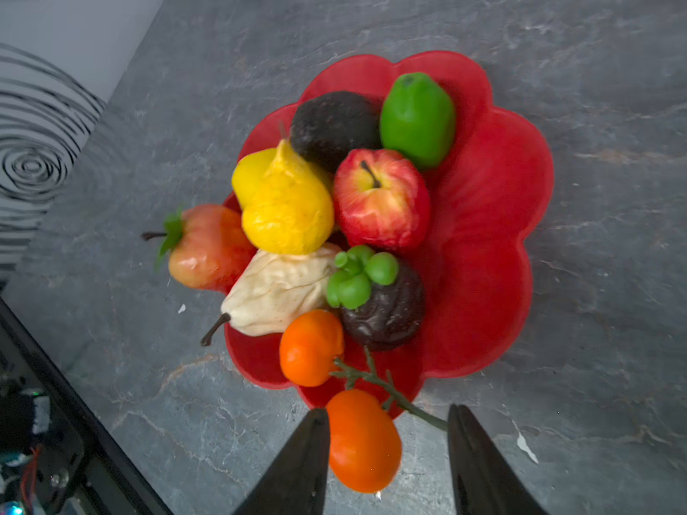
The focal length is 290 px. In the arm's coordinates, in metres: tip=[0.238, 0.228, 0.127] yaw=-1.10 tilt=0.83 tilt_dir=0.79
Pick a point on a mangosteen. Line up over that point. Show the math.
Mangosteen: pixel (388, 307)
Where the gripper would land: (440, 384)
Gap right in the picture ≈ -0.019 m
Gap up in the picture ≈ 0.044 m
Picture right, in the arm's axes = (cos(yaw), sin(yaw)) = (cos(-1.10), sin(-1.10)) = (0.454, -0.891)
Picture up, in the arm's axes = (-sin(yaw), cos(yaw)) = (0.891, 0.454)
Move = gap right · picture right + gap up · picture up = -0.019 · (0.454, -0.891) + 0.044 · (0.891, 0.454) = (0.031, 0.037) m
Target = tip + move = (0.238, 0.228) + (0.031, 0.037) = (0.269, 0.265) m
Distance to move = √(0.031² + 0.037²) = 0.048 m
Lined up before moving (within 0.02 m)? 0.048 ≥ 0.02, so no
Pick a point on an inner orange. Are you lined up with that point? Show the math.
Inner orange: pixel (311, 348)
Where the gripper would land: (440, 384)
Gap right in the picture ≈ -0.063 m
Gap up in the picture ≈ 0.023 m
Picture right, in the arm's axes = (cos(yaw), sin(yaw)) = (cos(-1.10), sin(-1.10)) = (0.454, -0.891)
Picture up, in the arm's axes = (-sin(yaw), cos(yaw)) = (0.891, 0.454)
Move = gap right · picture right + gap up · picture up = -0.063 · (0.454, -0.891) + 0.023 · (0.891, 0.454) = (-0.008, 0.067) m
Target = tip + move = (0.238, 0.228) + (-0.008, 0.067) = (0.230, 0.295) m
Distance to move = √((-0.008)² + 0.067²) = 0.067 m
Lined up (within 0.02 m)? 0.067 ≥ 0.02, so no
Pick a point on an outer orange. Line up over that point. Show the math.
Outer orange: pixel (363, 441)
Where the gripper would land: (440, 384)
Gap right in the picture ≈ -0.021 m
Gap up in the picture ≈ -0.015 m
Picture right, in the arm's axes = (cos(yaw), sin(yaw)) = (cos(-1.10), sin(-1.10)) = (0.454, -0.891)
Picture up, in the arm's axes = (-sin(yaw), cos(yaw)) = (0.891, 0.454)
Move = gap right · picture right + gap up · picture up = -0.021 · (0.454, -0.891) + (-0.015) · (0.891, 0.454) = (-0.023, 0.012) m
Target = tip + move = (0.238, 0.228) + (-0.023, 0.012) = (0.215, 0.240) m
Distance to move = √((-0.023)² + 0.012²) = 0.026 m
Lined up before moving (within 0.02 m)? 0.026 ≥ 0.02, so no
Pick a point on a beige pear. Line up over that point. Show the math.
Beige pear: pixel (278, 290)
Where the gripper would land: (440, 384)
Gap right in the picture ≈ -0.087 m
Gap up in the picture ≈ 0.056 m
Picture right, in the arm's axes = (cos(yaw), sin(yaw)) = (cos(-1.10), sin(-1.10)) = (0.454, -0.891)
Picture up, in the arm's axes = (-sin(yaw), cos(yaw)) = (0.891, 0.454)
Move = gap right · picture right + gap up · picture up = -0.087 · (0.454, -0.891) + 0.056 · (0.891, 0.454) = (0.010, 0.103) m
Target = tip + move = (0.238, 0.228) + (0.010, 0.103) = (0.248, 0.331) m
Distance to move = √(0.010² + 0.103²) = 0.103 m
Lined up before moving (within 0.02 m)? 0.103 ≥ 0.02, so no
